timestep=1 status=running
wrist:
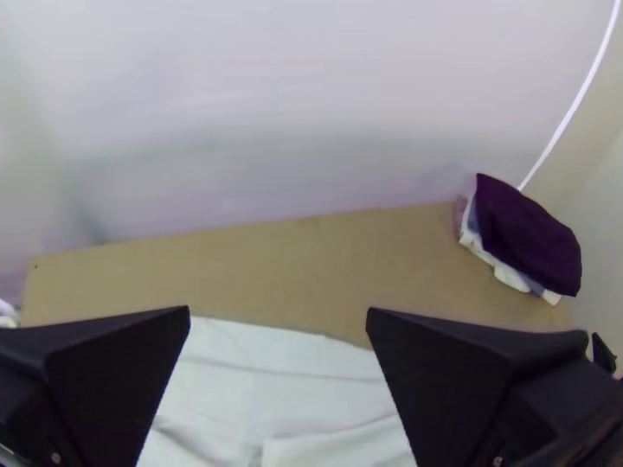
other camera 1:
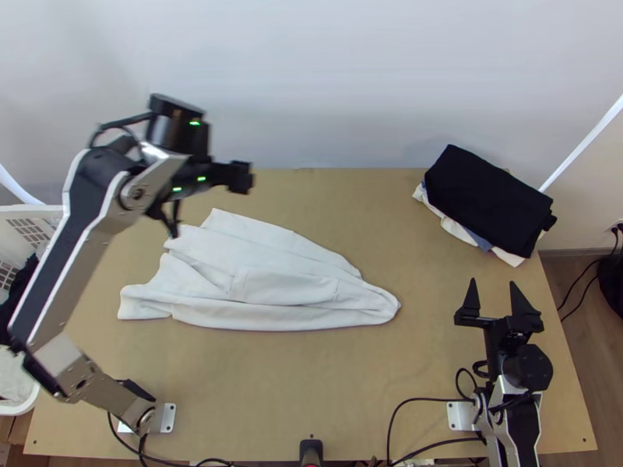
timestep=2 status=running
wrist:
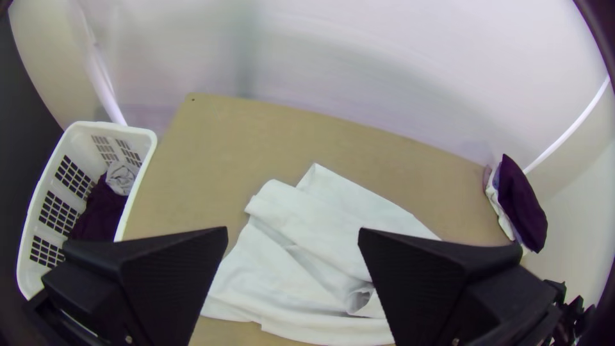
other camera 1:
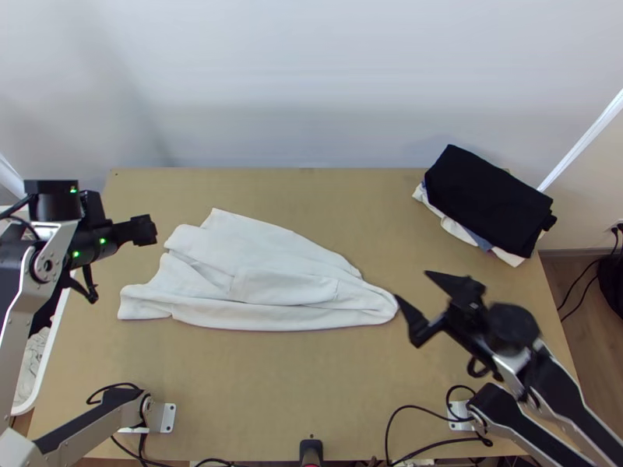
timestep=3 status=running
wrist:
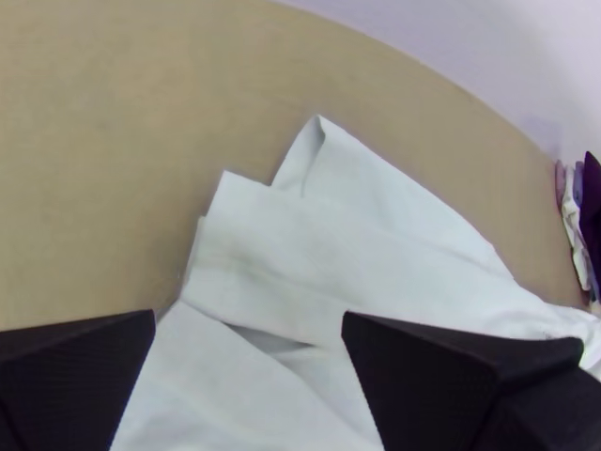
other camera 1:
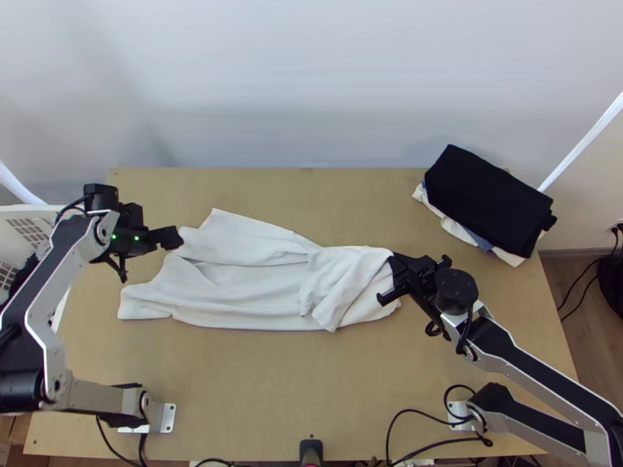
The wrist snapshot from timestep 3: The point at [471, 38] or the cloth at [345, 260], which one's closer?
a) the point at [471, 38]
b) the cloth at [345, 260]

b)

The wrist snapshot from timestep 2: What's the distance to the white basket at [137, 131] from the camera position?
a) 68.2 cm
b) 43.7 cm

b)

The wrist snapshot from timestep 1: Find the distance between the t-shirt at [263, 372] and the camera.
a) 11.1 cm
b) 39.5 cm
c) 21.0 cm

b)

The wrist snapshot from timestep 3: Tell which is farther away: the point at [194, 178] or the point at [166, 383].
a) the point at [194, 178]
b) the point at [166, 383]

a)

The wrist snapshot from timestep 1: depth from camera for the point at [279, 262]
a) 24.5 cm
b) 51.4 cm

b)

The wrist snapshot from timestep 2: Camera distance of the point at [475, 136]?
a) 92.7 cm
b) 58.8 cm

b)

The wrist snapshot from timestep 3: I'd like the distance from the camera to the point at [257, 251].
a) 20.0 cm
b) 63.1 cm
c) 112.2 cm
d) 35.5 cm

a)

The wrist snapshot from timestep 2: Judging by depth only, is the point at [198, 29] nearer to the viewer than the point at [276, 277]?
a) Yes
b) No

b)

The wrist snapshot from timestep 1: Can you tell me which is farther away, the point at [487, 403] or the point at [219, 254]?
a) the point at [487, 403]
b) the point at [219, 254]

b)

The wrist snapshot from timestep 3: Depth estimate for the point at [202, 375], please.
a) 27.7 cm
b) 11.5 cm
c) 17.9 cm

c)

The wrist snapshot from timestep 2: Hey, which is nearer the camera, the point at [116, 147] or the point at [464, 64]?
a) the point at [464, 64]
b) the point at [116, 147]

a)

